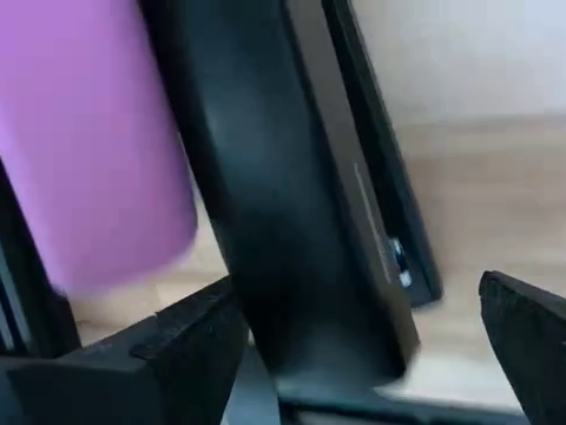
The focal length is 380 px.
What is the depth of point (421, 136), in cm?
11.3
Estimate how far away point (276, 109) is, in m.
0.072
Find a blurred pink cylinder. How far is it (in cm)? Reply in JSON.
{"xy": [81, 142], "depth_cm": 7.1}
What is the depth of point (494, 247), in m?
0.114
